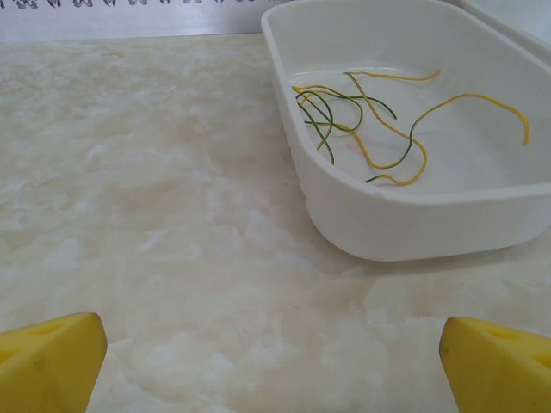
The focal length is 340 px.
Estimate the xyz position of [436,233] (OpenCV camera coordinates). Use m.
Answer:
(0.077, 0.011, 0.155)

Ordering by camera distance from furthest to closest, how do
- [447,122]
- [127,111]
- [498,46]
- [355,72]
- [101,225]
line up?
1. [355,72]
2. [127,111]
3. [447,122]
4. [498,46]
5. [101,225]

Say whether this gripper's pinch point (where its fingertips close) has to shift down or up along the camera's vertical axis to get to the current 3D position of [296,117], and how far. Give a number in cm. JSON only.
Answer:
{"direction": "up", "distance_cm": 8.0}

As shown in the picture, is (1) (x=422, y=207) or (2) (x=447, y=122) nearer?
(1) (x=422, y=207)

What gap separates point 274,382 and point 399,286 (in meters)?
0.082

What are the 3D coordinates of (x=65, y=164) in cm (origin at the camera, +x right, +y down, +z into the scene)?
(-14.9, -3.3, 24.6)

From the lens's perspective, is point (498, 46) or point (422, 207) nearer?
point (422, 207)

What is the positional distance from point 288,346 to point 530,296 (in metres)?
0.129

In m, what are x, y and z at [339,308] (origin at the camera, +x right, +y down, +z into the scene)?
(0.035, 0.050, 0.170)

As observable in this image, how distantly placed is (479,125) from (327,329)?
203 mm

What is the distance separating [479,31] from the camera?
0.814 ft

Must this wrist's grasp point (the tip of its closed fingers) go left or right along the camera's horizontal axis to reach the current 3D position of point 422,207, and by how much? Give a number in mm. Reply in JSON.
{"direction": "right", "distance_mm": 59}

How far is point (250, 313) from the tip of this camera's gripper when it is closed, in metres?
0.077

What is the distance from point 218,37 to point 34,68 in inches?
7.81

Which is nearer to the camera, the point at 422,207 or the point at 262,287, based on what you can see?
the point at 422,207

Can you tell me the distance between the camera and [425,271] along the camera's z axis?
0.184m

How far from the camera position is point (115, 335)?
0.529ft

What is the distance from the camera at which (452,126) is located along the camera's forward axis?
0.267 meters

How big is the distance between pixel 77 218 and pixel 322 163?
0.524 ft

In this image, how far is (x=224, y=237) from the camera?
0.656 feet

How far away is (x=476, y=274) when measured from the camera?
0.598 feet

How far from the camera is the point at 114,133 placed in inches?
10.64

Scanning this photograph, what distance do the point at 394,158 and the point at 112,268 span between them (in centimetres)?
19.8

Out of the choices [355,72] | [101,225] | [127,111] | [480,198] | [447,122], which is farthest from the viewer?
[355,72]

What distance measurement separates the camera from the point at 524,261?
187 millimetres

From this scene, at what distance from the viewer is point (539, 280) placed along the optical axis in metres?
0.179

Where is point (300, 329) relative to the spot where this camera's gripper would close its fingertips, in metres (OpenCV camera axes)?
(0.014, 0.023, 0.069)
